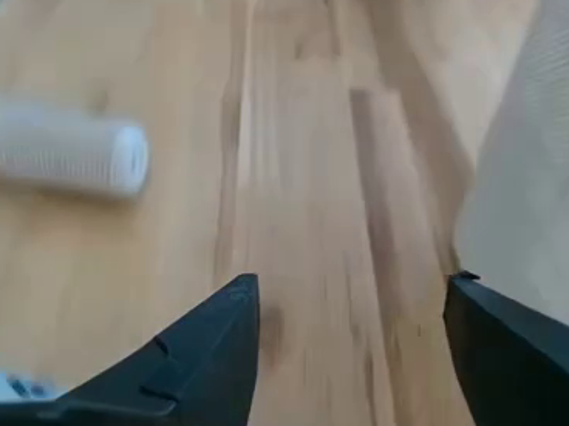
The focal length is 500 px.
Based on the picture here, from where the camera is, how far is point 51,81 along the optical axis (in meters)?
0.40

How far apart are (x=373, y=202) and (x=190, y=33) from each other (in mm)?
241

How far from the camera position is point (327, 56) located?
451 millimetres

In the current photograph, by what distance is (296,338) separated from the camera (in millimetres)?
279

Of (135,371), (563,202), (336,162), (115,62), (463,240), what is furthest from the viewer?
(115,62)

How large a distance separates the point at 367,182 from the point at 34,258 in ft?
0.72

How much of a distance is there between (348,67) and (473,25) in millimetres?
166

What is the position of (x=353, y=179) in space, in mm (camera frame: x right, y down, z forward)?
(50, -24, 358)

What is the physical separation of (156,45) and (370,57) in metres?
0.19

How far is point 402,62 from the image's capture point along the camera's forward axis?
17.83 inches

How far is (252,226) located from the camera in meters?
0.33

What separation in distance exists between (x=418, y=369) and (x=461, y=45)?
341 mm

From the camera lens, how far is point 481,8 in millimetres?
526

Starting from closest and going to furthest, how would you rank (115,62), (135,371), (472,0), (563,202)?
(135,371) < (563,202) < (115,62) < (472,0)

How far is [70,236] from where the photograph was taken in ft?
1.02

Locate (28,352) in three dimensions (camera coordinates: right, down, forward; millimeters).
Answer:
(-132, 72, 264)

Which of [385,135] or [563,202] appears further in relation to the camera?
[385,135]

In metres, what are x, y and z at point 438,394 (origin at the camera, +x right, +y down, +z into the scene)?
(0.083, 0.097, 0.263)

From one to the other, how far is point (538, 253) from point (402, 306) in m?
0.09

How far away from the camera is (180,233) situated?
0.32 meters

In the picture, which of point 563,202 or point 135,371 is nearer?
point 135,371

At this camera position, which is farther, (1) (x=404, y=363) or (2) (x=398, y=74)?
(2) (x=398, y=74)

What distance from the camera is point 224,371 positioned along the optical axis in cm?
7.7
